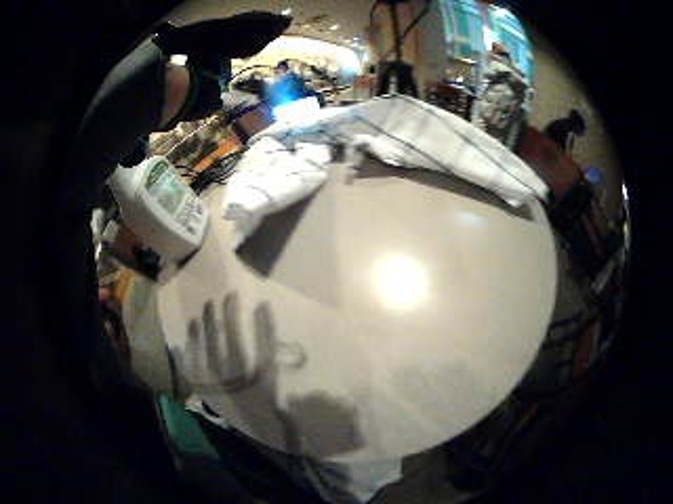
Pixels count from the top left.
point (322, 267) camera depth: 0.14 m
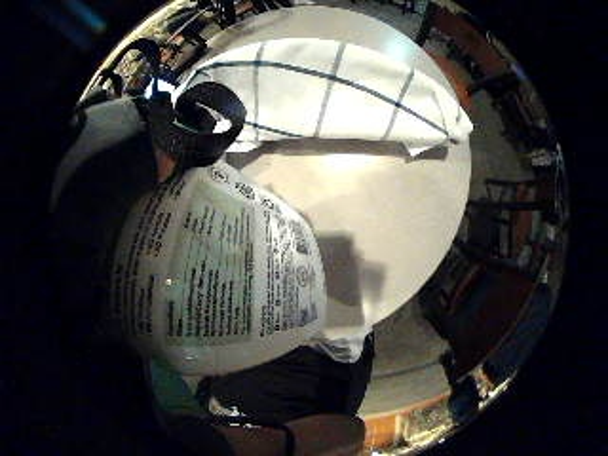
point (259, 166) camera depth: 0.16 m
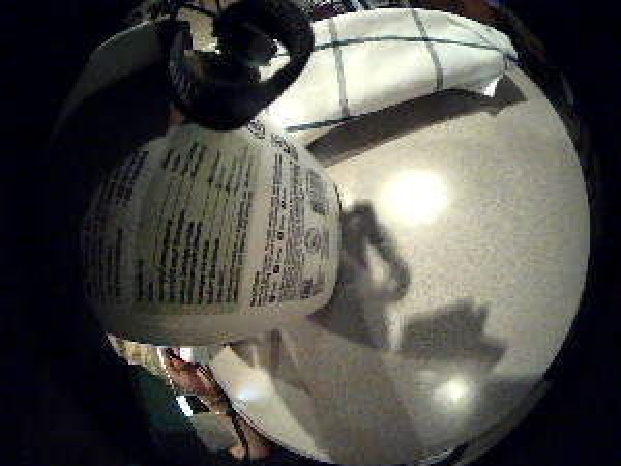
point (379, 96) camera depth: 0.06 m
